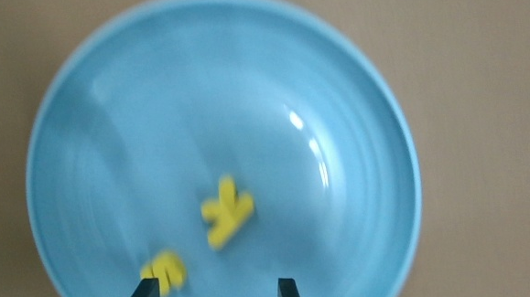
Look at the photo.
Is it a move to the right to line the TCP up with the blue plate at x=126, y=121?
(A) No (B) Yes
A
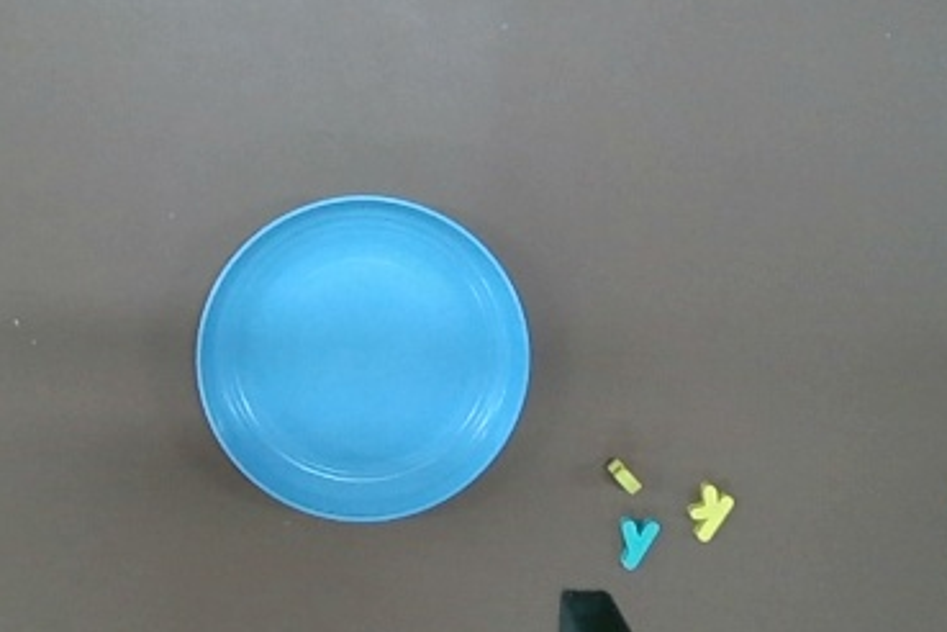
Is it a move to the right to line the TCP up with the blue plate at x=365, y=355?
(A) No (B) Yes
B
